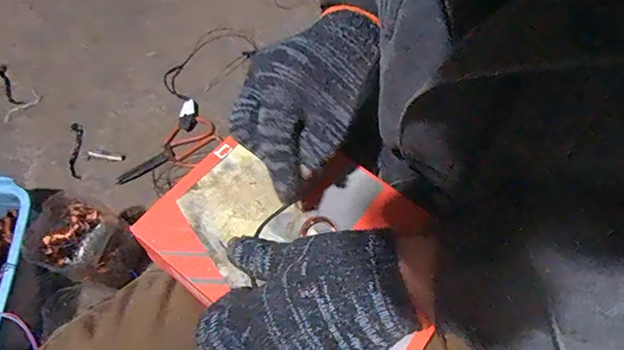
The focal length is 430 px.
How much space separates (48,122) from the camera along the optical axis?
829 millimetres

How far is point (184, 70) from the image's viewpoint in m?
0.88

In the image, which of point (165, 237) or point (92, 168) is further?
point (92, 168)

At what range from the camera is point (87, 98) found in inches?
33.67

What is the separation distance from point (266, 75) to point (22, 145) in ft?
2.40

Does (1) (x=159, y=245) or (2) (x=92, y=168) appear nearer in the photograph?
(1) (x=159, y=245)

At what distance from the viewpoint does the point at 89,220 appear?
63.2 cm

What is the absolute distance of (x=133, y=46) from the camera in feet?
2.91

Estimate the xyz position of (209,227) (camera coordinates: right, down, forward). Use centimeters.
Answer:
(-7.5, 3.8, 31.5)

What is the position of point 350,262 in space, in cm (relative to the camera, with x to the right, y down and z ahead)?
(2.1, 4.8, 23.8)

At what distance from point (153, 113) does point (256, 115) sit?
637 mm

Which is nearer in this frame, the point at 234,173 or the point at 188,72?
the point at 234,173

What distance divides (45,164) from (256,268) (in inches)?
27.23

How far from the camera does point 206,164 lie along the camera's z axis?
0.34 m

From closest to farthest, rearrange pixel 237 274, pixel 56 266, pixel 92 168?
pixel 237 274, pixel 56 266, pixel 92 168

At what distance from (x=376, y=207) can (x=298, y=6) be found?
2.487 ft

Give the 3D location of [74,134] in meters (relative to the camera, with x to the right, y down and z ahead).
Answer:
(-0.448, -0.077, 0.822)

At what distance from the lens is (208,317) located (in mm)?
254

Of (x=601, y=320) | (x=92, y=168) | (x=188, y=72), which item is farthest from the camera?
(x=188, y=72)

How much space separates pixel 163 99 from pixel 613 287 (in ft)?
2.64

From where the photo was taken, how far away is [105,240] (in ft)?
2.05

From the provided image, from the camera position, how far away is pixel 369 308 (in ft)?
0.77

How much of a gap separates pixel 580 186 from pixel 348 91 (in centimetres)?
14.4
